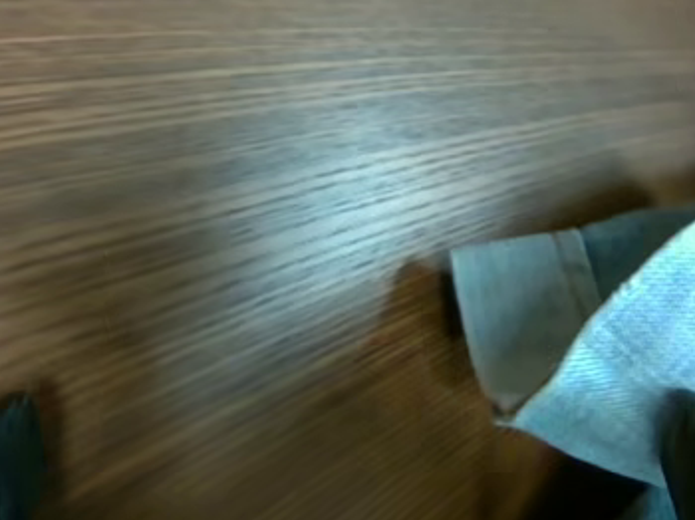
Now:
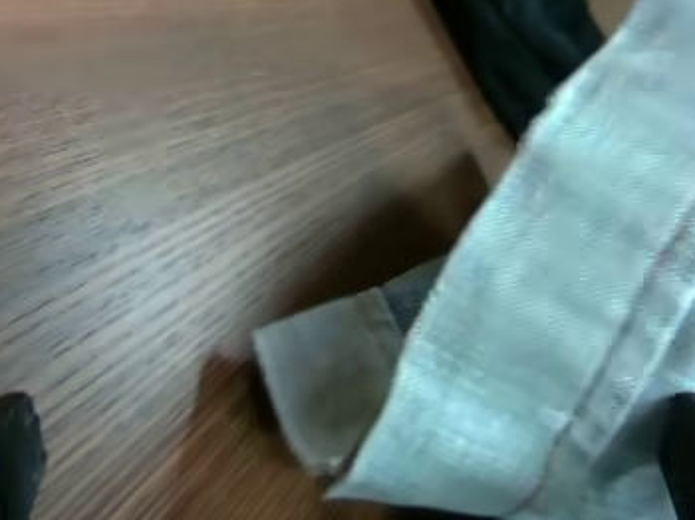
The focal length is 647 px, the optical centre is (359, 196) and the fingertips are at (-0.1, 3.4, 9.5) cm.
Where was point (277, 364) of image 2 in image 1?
[468, 286]
